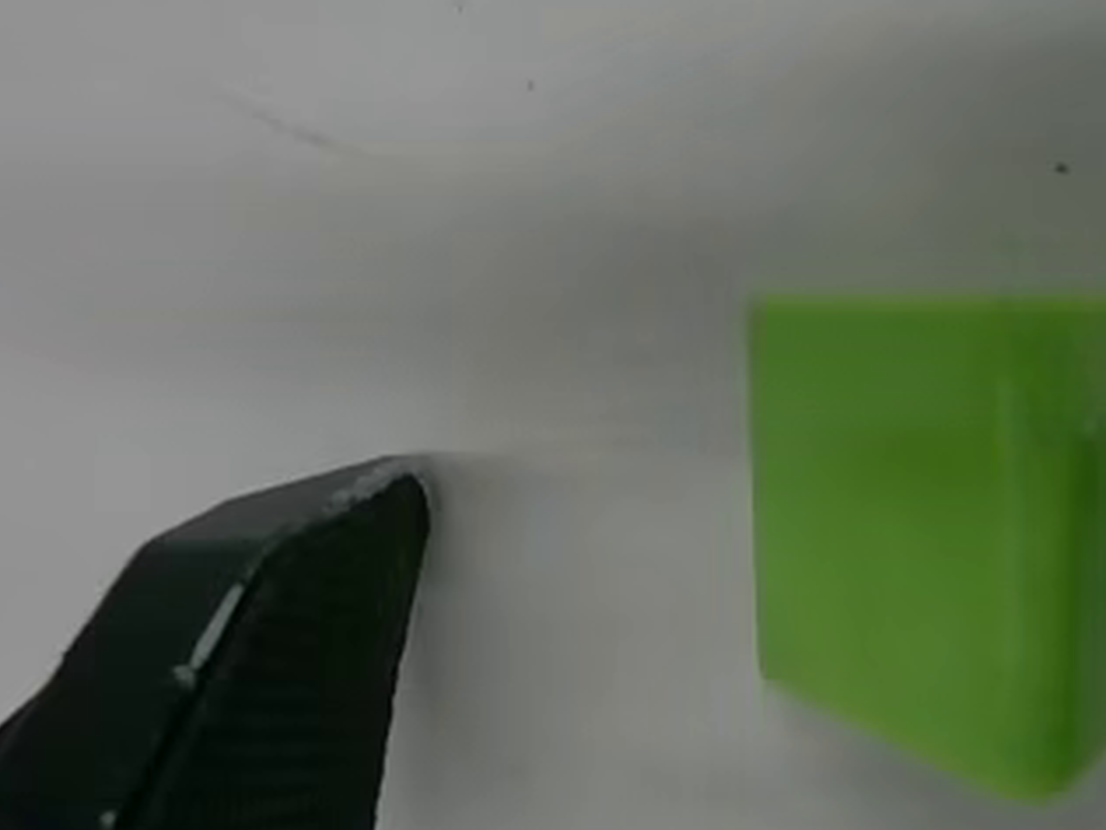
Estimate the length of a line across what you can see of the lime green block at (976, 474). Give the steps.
True size ≈ 3.0 cm
Edge pixels: (975, 301), (979, 784)
Size in pixels = √((979 − 975)² + (784 − 301)²) = 483 px
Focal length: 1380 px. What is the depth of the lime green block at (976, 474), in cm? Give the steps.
Distance = focal length × true size / size in pixels = 1380 × 3.0 / 483 = 8.6 cm
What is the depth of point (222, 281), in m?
0.100
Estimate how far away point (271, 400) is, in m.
0.100
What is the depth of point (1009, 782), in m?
0.083
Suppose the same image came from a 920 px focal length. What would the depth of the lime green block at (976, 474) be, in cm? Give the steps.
Distance = focal length × true size / size in pixels = 920 × 3.0 / 483 = 5.7 cm
